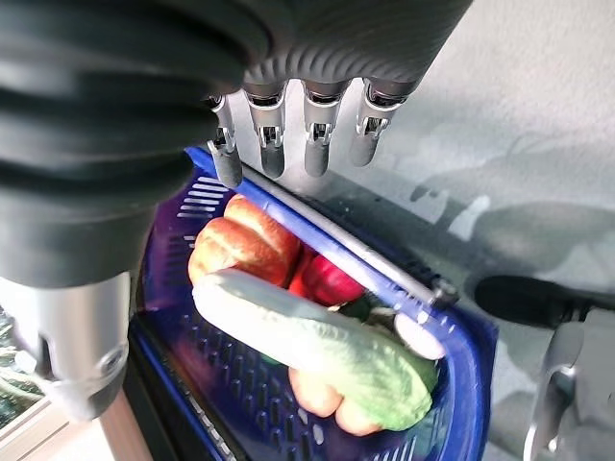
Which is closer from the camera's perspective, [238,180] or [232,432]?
[238,180]

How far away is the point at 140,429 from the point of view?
385 mm

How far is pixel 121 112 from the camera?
5.0cm

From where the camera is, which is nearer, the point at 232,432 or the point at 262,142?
the point at 262,142

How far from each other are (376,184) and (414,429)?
1.515 feet

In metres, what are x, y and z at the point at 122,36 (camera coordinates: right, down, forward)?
(-0.023, -0.029, 0.043)

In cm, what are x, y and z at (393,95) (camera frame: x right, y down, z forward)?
(4.0, -5.9, 12.3)

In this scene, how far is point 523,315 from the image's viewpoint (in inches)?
18.65

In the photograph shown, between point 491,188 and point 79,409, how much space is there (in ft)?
2.102

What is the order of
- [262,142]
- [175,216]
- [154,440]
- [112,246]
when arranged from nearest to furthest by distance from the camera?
[112,246] → [262,142] → [154,440] → [175,216]

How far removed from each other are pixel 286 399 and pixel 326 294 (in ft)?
0.561

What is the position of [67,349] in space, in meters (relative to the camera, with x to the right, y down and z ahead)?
(-0.050, 0.024, 0.070)

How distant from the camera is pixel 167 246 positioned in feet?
1.800

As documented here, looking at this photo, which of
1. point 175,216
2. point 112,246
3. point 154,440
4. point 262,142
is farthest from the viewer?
point 175,216

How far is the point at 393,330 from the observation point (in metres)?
0.409

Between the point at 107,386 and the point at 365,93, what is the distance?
0.467 ft

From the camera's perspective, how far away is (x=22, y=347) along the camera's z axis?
68mm

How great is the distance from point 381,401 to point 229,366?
235 millimetres

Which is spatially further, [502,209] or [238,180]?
[502,209]

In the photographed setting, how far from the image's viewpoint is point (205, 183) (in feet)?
1.681

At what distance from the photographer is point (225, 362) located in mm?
489

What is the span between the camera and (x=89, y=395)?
0.261 feet

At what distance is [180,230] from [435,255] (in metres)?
0.486
